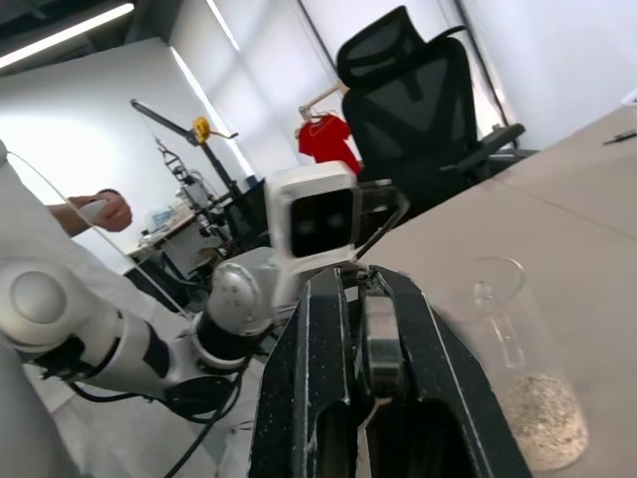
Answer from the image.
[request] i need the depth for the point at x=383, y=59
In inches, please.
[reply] The depth is 43.0in.
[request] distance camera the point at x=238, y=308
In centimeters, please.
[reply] The camera is 31.1cm from the point at x=238, y=308.
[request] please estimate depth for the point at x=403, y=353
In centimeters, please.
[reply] I'd say 6.5cm.
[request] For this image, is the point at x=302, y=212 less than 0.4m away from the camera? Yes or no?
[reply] Yes.
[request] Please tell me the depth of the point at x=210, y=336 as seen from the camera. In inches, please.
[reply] About 13.5in from the camera.
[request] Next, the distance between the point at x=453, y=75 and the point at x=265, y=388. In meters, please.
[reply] Straight line: 1.139m.
